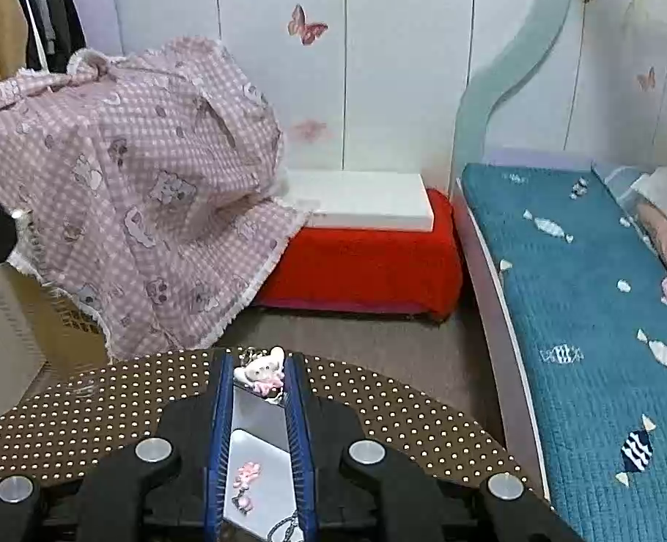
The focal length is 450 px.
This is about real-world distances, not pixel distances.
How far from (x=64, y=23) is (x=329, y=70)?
84.3 cm

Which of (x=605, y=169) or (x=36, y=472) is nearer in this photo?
(x=36, y=472)

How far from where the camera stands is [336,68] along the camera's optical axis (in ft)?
4.352

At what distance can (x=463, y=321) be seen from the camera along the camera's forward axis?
1.490m

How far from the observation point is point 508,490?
0.231 ft

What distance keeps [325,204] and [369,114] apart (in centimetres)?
35.7

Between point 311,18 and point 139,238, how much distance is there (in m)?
0.875

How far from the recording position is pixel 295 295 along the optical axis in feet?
4.578

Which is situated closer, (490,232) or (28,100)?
(28,100)

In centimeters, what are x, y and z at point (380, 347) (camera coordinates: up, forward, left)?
(-23.6, 139.8, -15.0)

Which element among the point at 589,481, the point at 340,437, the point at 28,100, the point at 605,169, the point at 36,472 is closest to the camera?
the point at 340,437

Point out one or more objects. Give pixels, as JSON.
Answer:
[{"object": "mirror tray", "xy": [263, 486]}, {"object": "bunk bed", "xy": [660, 362]}]

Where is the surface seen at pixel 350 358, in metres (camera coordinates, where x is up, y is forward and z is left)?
(-0.263, 1.362, -0.056)

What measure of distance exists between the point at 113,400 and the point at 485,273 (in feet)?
3.153

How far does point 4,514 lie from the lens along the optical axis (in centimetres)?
5.1

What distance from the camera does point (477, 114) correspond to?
4.468 ft

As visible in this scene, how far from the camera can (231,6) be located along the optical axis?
3.952 ft

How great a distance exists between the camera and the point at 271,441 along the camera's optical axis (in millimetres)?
348
